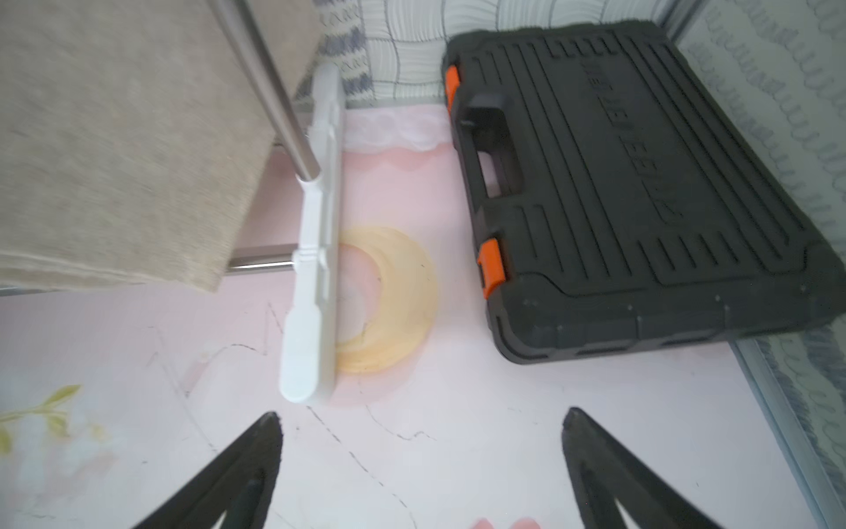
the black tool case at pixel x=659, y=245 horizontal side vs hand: Right
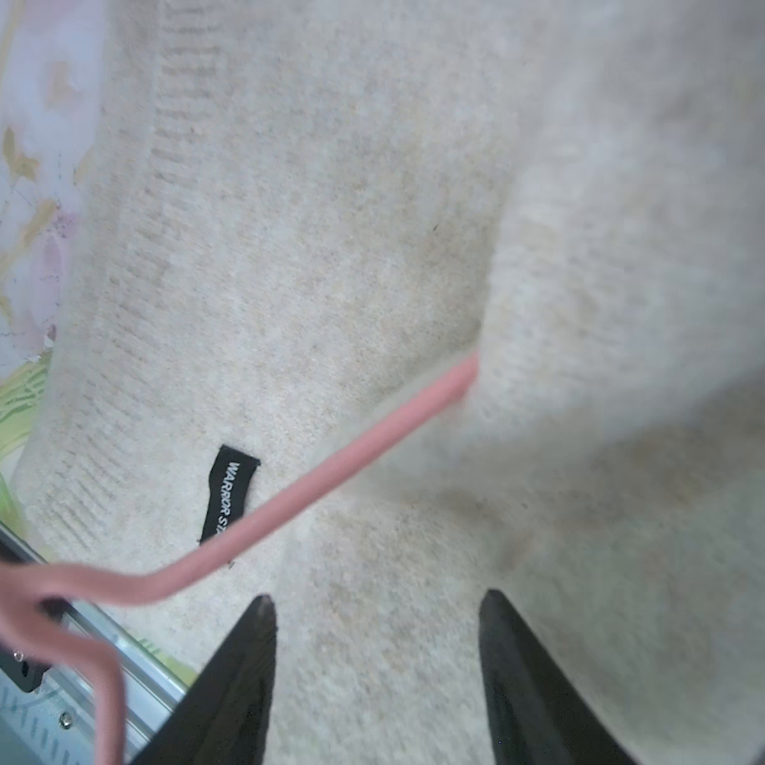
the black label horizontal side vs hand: Left
